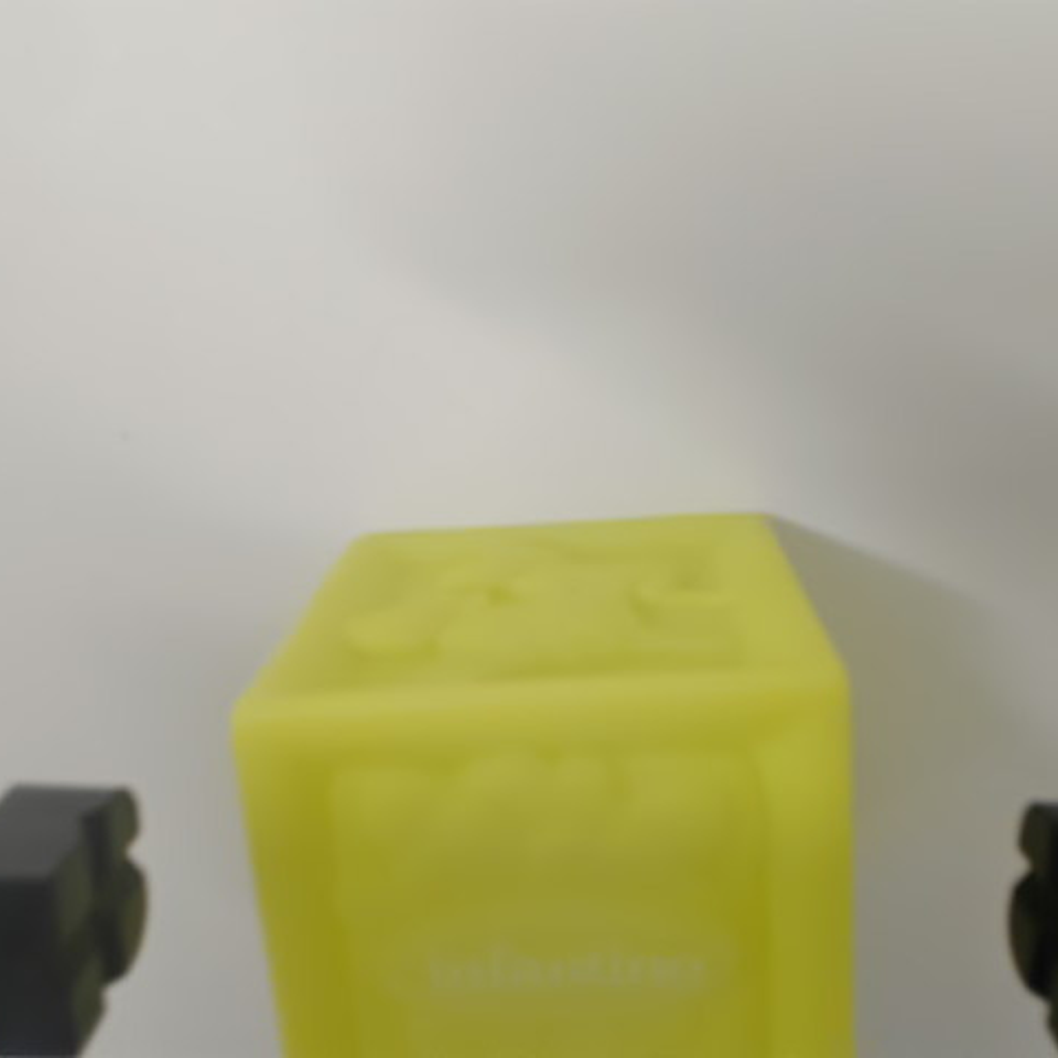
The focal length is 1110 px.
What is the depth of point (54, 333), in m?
0.14
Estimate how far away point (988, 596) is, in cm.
14.5
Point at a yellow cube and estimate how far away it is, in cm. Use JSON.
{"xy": [543, 754], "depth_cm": 9.7}
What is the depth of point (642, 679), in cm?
9.8
